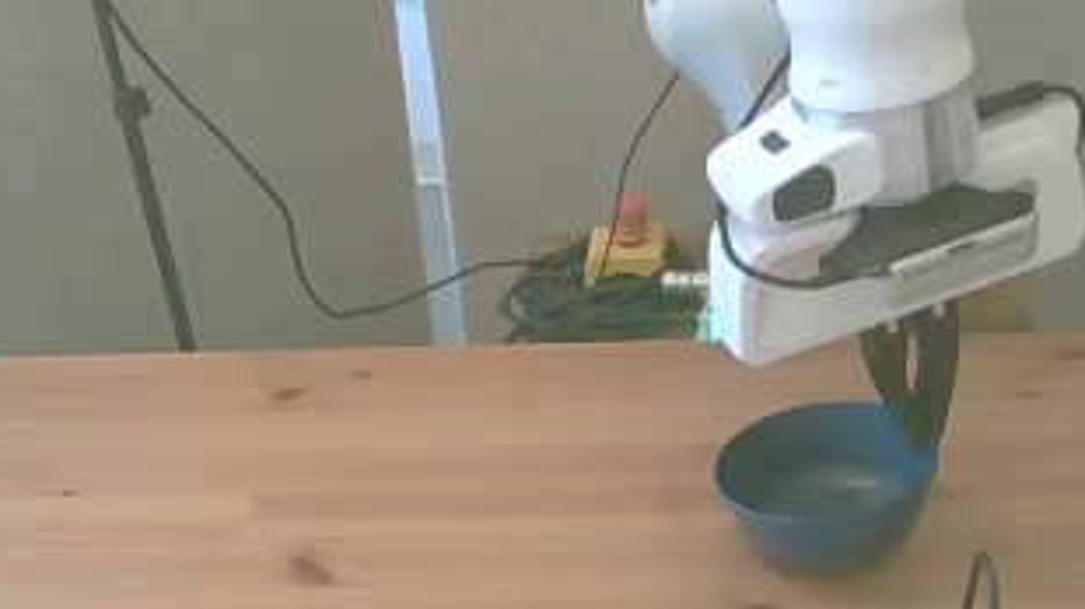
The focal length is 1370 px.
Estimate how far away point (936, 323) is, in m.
0.72
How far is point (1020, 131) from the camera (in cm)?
67.8
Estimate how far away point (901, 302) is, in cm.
70.0
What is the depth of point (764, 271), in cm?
66.5
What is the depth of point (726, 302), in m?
0.68
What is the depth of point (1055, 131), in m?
0.68
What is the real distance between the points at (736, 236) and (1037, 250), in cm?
16.4
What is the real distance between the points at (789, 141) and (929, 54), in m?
0.08
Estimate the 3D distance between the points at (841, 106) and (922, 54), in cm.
4.1
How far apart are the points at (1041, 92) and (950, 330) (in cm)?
12.8
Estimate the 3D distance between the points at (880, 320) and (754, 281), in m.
0.09
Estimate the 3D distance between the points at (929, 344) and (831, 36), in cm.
19.1
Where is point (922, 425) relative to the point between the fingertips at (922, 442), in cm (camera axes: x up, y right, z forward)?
1.0, -0.5, -2.1
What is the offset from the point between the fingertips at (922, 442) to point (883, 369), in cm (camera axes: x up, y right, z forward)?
3.9, -3.1, -4.3
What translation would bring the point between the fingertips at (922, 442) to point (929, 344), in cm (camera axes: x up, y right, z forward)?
5.2, -0.8, -4.8
